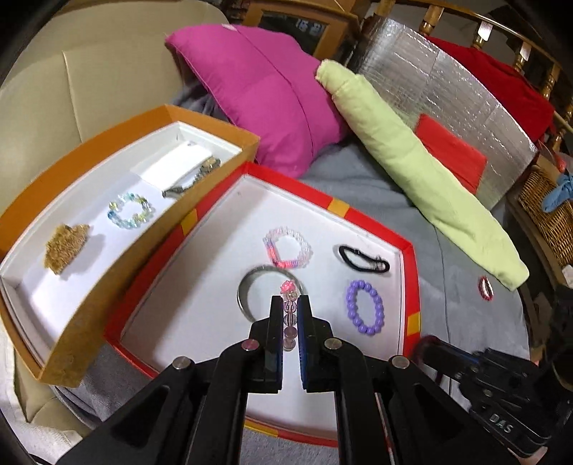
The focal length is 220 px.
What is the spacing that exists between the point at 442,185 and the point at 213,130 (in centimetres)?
46.5

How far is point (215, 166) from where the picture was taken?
0.281 m

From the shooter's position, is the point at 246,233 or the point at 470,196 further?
the point at 470,196

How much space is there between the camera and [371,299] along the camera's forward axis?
0.228m

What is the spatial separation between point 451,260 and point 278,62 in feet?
1.711

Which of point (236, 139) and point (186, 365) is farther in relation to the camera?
point (236, 139)

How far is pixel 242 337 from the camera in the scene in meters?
0.170

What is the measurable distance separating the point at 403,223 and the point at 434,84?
32.27 inches

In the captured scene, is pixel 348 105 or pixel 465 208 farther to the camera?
pixel 465 208

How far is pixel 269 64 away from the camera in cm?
28.6

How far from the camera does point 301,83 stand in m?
0.321

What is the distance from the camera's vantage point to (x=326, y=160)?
1.315ft

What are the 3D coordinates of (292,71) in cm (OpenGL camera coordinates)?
(1.1, 31.7, -30.9)

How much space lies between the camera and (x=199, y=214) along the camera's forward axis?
0.214m

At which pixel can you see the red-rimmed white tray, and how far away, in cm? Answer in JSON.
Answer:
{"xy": [414, 272], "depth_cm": 24.8}

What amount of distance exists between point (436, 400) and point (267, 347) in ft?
0.216

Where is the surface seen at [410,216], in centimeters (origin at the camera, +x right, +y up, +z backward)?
(26.0, 6.1, -40.4)

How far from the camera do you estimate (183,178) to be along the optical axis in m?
0.254
